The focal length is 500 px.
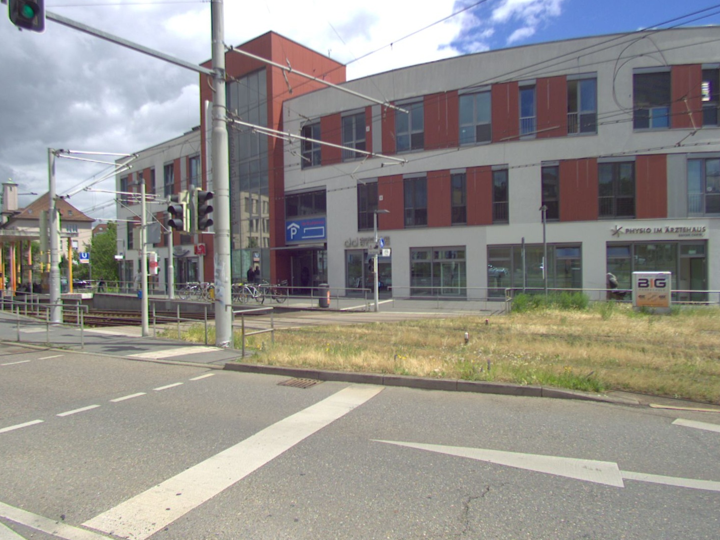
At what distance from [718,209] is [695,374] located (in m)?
20.6

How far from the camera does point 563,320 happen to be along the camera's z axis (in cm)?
1533

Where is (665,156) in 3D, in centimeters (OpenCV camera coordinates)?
(1401, -507, 2406)

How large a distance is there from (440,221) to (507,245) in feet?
11.5

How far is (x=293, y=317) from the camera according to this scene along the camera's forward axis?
61.9 ft

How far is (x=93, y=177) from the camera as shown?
2025cm

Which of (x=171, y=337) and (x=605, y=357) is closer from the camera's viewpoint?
(x=605, y=357)

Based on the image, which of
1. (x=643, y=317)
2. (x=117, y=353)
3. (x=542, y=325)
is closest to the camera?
(x=117, y=353)

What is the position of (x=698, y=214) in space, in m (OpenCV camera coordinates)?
(15.50, -2.51, 24.10)

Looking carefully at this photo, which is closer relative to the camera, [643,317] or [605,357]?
[605,357]

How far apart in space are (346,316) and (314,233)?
39.2 feet

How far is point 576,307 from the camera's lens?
18940 mm

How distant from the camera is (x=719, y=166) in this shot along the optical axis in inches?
948

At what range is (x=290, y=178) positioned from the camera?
31.3m

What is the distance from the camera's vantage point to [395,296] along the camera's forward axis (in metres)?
27.5

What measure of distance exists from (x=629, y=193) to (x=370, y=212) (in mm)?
12654

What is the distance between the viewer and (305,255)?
32.4 m

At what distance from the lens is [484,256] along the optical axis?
25.7 meters

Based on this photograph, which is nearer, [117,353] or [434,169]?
[117,353]

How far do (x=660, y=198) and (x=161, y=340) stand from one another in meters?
22.9

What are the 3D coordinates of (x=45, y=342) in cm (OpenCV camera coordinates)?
(-773, 173, 1161)

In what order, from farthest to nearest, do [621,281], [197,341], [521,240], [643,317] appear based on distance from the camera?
[521,240] > [621,281] > [643,317] > [197,341]

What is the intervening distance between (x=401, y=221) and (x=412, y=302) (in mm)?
4497
